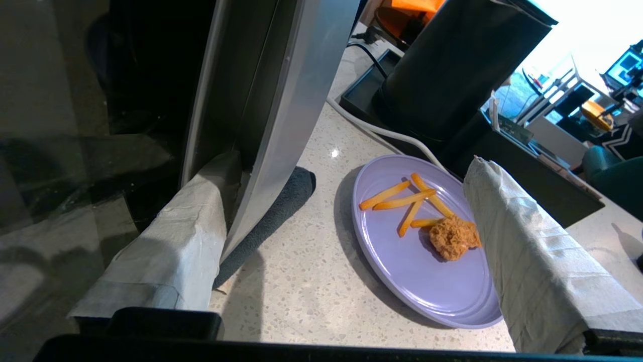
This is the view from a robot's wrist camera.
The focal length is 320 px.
From where this photo was taken, how far away is the dark appliance near [452, 66]? roughly 36.3 cm
is the surface at [620, 344] further away than 3 cm from cam
(Y/N) Y
Tell which is farther away: the surface at [241, 149] or the surface at [152, 255]. the surface at [241, 149]
